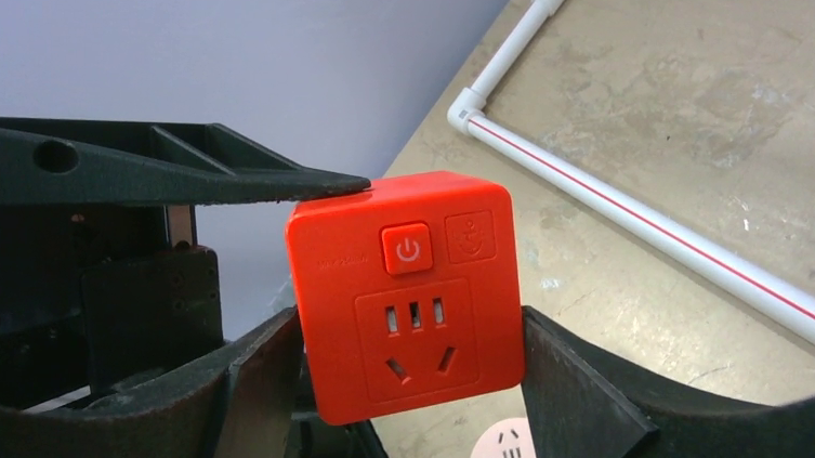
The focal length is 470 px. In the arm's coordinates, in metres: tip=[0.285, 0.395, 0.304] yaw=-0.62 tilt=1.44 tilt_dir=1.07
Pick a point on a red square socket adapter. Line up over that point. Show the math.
Red square socket adapter: at (401, 248)
Where the gripper would land: (685, 435)
Offset right in the image ≈ 0.025 m (measured parallel to the ground, though from here the point appears left of the landing spot)
Offset up in the image ≈ 0.002 m
Image right, in the arm's axes = (cos(yaw), sin(yaw)) = (cos(-0.62), sin(-0.62)) = (0.814, -0.581)
Image up, in the arm's axes = (-sin(yaw), cos(yaw)) = (0.581, 0.814)
Move = offset right × image right + offset up × image up = 0.025 × (0.814, -0.581) + 0.002 × (0.581, 0.814) = (0.022, -0.013) m
Target = tip + move = (0.285, 0.395) + (0.022, -0.013) = (0.307, 0.382) m
Distance to move = √(0.022² + (-0.013)²) = 0.026 m
Already lined up (within 0.02 m)? 0.026 ≥ 0.02, so no
